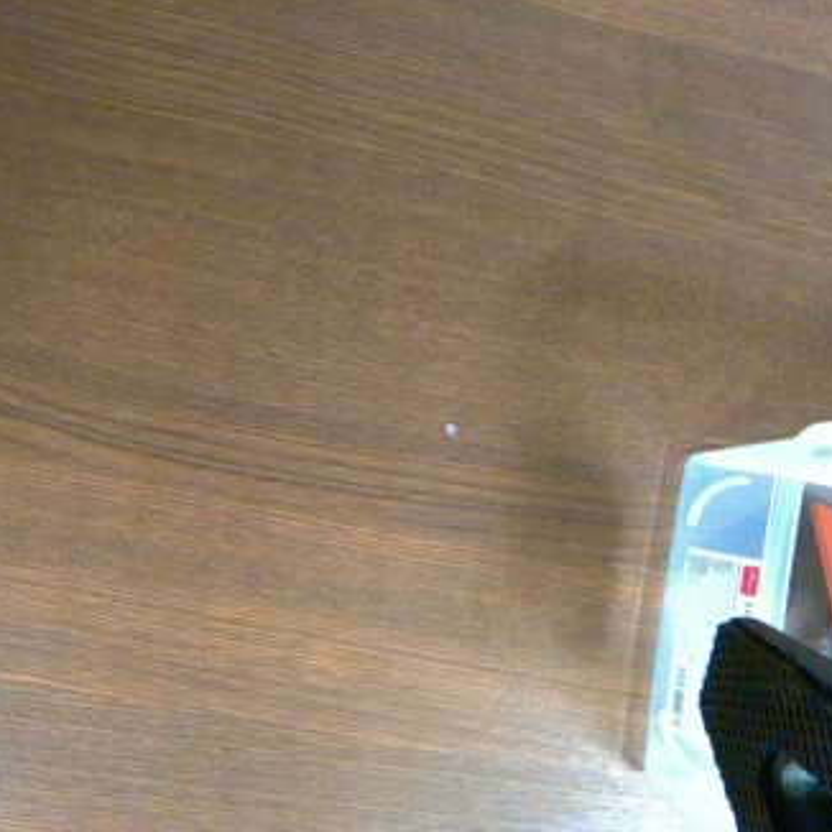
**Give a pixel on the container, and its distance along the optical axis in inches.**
[723, 506], 16 inches

